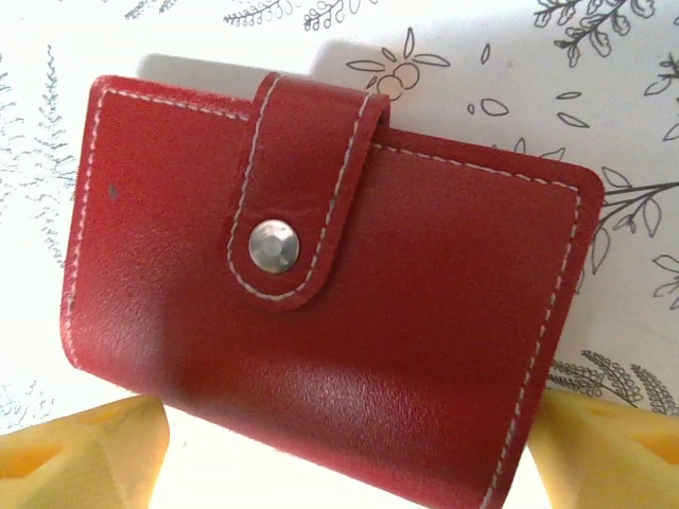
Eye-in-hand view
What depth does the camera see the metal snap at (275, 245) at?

around 7.7 centimeters

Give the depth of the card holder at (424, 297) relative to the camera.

around 7.4 centimeters

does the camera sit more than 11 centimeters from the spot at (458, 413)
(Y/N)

N

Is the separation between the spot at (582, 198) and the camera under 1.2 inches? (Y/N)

N

